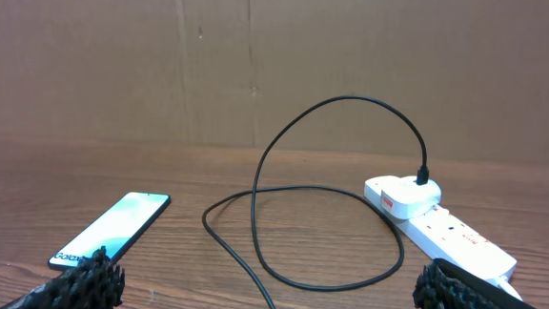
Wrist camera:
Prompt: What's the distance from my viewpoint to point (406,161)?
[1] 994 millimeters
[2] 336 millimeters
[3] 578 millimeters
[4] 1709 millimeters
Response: 3

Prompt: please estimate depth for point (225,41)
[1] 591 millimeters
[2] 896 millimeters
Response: 1

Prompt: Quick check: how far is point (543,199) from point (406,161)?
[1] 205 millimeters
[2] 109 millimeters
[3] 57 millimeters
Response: 1

